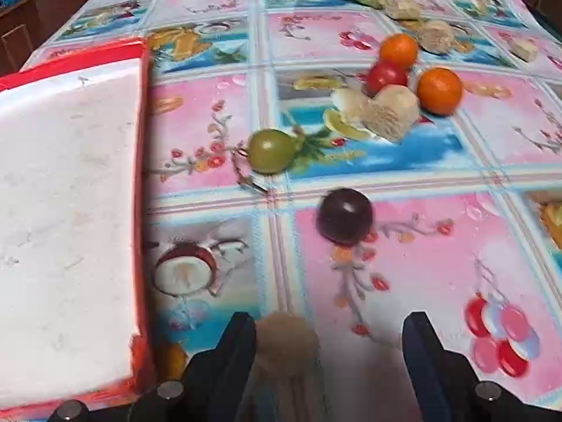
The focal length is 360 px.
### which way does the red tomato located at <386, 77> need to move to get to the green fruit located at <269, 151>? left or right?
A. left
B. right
A. left

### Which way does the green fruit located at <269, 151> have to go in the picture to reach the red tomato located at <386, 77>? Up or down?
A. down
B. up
B. up

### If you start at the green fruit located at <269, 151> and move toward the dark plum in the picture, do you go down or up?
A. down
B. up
A. down

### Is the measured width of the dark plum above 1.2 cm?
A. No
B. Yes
B. Yes

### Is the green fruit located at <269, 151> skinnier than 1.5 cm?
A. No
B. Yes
A. No

